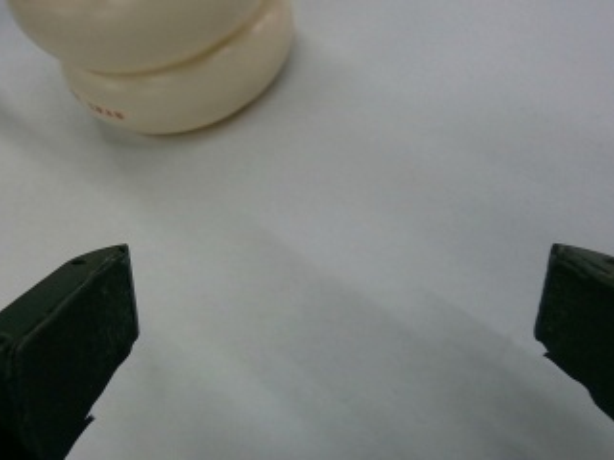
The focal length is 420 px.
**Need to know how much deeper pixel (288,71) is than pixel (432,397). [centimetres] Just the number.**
7.2

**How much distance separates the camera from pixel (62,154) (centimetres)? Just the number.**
18.1

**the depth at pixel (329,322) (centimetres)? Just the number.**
12.9

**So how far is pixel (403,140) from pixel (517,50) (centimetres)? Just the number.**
6.7

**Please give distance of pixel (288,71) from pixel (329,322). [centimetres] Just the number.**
11.6

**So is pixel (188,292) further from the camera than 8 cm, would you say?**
Yes.

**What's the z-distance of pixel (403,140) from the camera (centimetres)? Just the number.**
15.9

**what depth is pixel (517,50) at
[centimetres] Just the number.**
17.5

